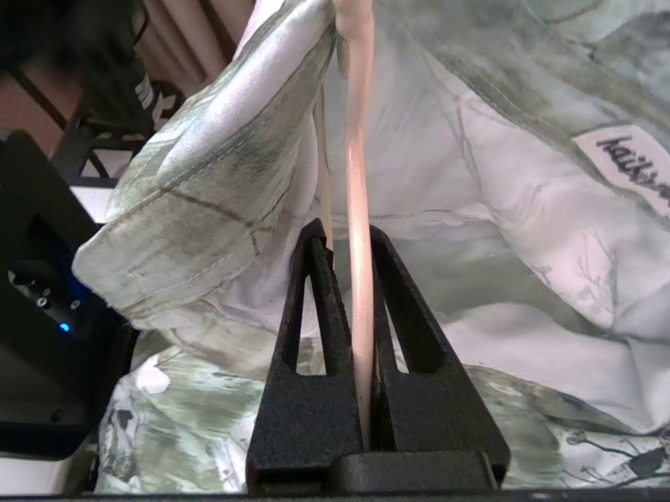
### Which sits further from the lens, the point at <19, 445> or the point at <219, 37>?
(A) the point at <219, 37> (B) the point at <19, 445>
A

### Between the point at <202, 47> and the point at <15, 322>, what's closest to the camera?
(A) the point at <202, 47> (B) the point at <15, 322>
B

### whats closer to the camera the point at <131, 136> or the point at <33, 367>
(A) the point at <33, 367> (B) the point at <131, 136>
A

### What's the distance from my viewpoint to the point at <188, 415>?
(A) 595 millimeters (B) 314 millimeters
B

